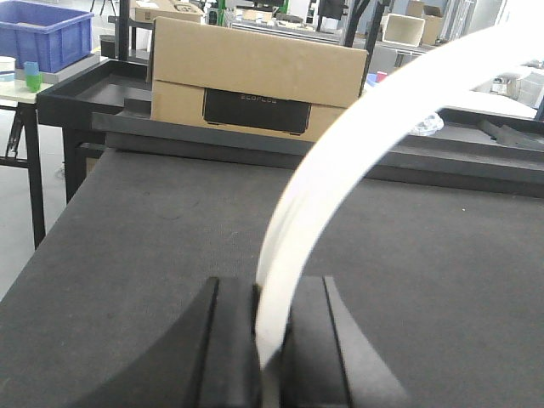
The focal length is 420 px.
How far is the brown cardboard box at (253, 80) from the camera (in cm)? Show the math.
Real span ≈ 20.8 cm
Opposite edges: (246, 131), (261, 34)
Span in the image = √((261 - 246)² + (131 - 34)²) = 98 px
Distance = focal length × real span / span in the image = 420 × 20.8 / 98 = 89.1 cm
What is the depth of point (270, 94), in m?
0.918
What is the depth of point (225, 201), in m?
0.803
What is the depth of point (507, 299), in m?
0.669
